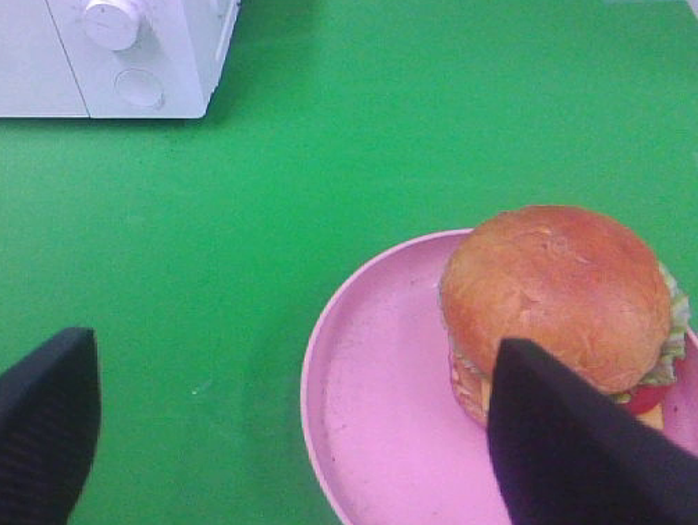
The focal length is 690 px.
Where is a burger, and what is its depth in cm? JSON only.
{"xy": [555, 297], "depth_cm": 29.6}
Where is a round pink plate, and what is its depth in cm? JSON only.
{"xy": [388, 410], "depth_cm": 37.0}
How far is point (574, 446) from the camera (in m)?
0.097
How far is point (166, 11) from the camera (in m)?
0.468
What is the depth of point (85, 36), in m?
0.488
